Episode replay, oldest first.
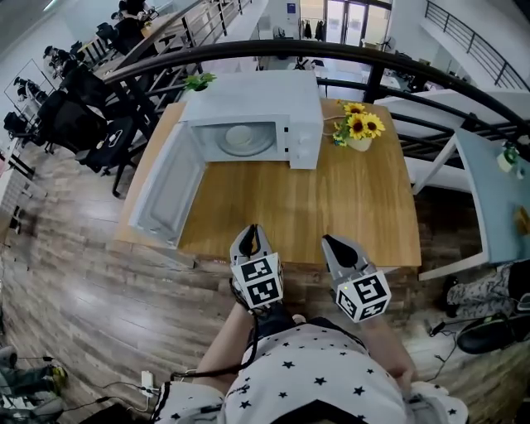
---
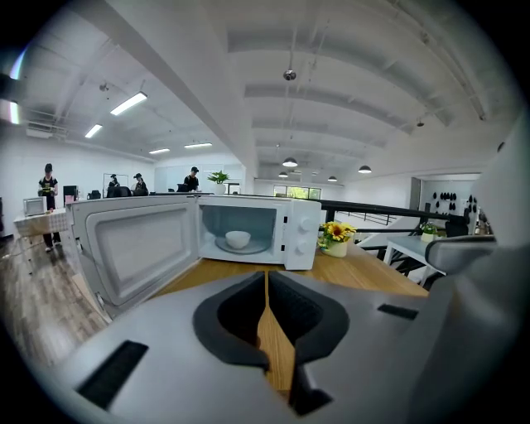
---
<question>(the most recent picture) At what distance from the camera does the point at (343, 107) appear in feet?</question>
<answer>around 8.4 feet</answer>
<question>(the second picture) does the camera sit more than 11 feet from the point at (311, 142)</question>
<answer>yes</answer>
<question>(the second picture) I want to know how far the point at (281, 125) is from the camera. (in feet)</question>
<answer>around 13.2 feet</answer>
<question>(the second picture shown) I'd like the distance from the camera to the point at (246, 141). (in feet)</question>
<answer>around 12.4 feet</answer>
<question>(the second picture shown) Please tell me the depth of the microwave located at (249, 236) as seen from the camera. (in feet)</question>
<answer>around 1.6 feet</answer>
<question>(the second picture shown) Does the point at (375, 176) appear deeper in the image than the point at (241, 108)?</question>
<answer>yes</answer>
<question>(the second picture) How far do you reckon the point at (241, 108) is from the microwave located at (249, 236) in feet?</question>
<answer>around 12.0 feet</answer>
